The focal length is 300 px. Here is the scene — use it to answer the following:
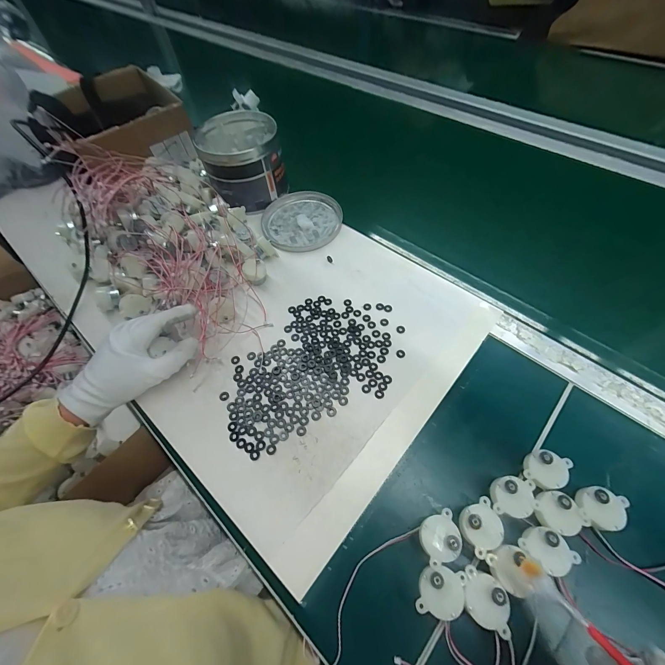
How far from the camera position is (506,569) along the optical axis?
23.2 centimetres

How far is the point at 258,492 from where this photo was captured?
0.291 metres

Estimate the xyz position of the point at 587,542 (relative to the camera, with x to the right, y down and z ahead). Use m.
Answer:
(0.222, 0.183, 0.257)

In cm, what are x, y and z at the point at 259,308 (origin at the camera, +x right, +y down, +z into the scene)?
(-9.9, -3.3, 40.0)

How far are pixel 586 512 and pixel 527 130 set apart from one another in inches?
28.72

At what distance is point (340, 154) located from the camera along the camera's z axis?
3.864 ft

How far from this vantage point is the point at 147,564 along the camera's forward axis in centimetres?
24.1

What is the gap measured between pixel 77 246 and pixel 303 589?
550 millimetres

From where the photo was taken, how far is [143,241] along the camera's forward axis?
42.8 centimetres

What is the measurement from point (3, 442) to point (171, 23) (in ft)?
4.501

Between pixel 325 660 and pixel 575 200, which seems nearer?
pixel 325 660

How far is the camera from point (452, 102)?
2.261 ft

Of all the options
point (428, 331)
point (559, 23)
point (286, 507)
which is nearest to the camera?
point (286, 507)

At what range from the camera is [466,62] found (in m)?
0.963

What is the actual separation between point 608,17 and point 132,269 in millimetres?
1180

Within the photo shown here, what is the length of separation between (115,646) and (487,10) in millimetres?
1442

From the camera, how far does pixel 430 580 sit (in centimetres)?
23.2

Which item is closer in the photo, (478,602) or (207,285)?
(478,602)

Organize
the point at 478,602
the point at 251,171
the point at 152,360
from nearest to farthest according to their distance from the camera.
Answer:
the point at 478,602, the point at 152,360, the point at 251,171

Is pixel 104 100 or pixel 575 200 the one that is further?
pixel 575 200

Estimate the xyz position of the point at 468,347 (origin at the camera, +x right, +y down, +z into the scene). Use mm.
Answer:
(166, 18, 359)

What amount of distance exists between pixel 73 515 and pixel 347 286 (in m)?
0.356

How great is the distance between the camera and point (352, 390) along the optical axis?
339mm
